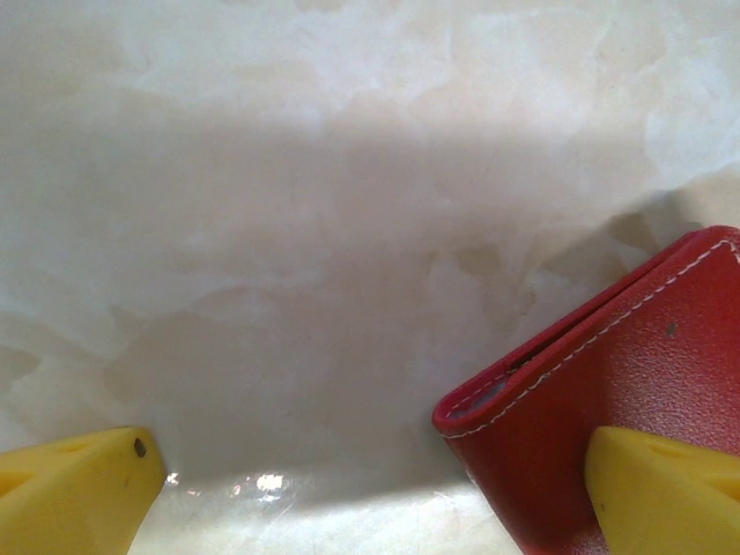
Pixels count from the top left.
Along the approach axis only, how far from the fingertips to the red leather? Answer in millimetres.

6 millimeters

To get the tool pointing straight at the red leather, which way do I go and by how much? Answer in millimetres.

56 millimeters to the right, then 18 millimeters up

